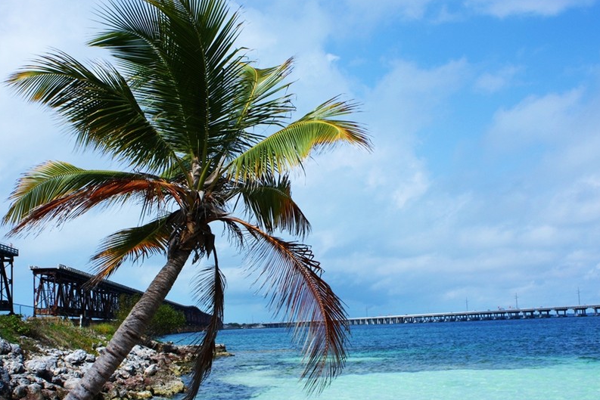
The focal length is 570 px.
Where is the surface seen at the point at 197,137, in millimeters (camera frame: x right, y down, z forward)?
(-1170, -714, 6396)

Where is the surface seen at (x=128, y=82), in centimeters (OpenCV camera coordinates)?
(-203, -140, 663)

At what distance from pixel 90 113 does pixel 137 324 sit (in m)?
2.35

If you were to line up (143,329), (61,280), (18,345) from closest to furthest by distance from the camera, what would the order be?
(143,329) → (18,345) → (61,280)

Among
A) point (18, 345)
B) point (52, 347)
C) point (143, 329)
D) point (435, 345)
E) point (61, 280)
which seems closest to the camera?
point (143, 329)

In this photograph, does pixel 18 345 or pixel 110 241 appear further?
pixel 18 345

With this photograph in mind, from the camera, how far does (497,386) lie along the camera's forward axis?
85.1 ft

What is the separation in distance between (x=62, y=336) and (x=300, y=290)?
22097 millimetres

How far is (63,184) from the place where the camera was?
237 inches

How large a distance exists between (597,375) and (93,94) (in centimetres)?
3049

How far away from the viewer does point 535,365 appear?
117ft

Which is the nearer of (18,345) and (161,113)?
(161,113)

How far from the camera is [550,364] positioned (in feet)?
119

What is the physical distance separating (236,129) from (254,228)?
125 centimetres

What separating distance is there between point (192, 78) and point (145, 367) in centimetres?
2251

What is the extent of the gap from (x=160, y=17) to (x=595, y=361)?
38699 millimetres

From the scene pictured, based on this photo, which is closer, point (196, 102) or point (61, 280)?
point (196, 102)

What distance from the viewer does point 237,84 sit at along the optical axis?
650cm

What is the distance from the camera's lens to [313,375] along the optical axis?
575cm

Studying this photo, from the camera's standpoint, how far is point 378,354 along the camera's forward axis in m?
50.0

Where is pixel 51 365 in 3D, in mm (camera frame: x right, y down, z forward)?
(-8012, 5326, 18092)

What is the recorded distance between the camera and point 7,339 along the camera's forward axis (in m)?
19.0

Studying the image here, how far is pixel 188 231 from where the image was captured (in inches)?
234
